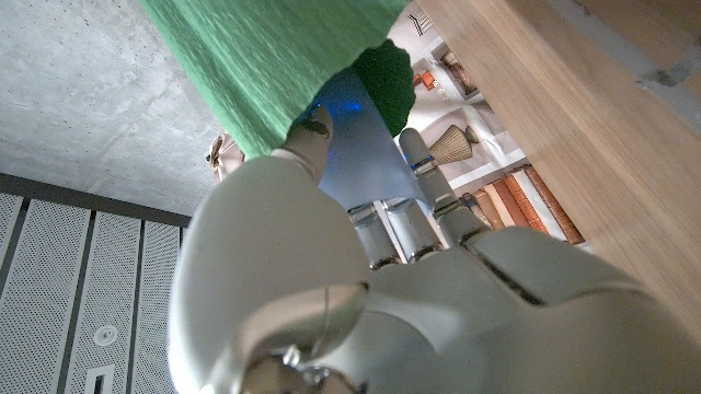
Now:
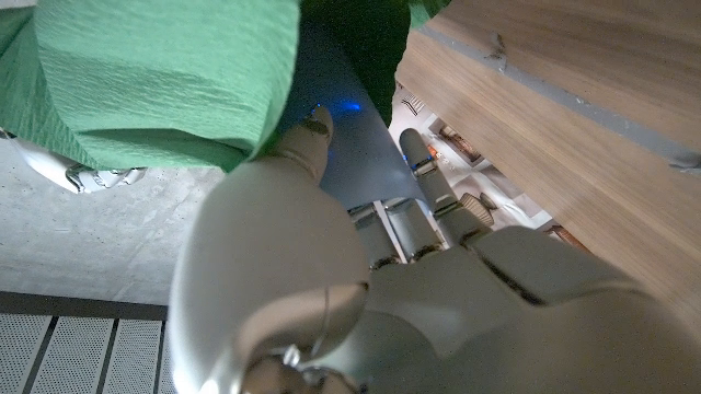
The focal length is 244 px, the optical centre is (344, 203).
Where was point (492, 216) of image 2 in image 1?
[472, 149]
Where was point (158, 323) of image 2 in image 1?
[137, 222]
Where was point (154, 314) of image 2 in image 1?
[133, 212]
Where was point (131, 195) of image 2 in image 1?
[100, 78]
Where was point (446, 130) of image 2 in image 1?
[448, 57]
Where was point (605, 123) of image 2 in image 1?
[597, 39]
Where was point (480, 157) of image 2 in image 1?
[475, 90]
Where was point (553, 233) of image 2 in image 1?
[521, 171]
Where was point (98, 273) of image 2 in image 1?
[68, 160]
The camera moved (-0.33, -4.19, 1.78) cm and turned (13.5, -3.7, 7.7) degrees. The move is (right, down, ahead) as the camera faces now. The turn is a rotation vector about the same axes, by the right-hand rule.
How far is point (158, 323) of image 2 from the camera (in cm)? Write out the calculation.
Match in image 1: (137, 222)
Lens distortion: small, but non-square pixels can throw off triangulation
Depth by eye ≈ 126.2 cm
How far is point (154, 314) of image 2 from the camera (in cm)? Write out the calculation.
Match in image 1: (133, 212)
Lens distortion: small, but non-square pixels can throw off triangulation
Depth by eye ≈ 127.3 cm
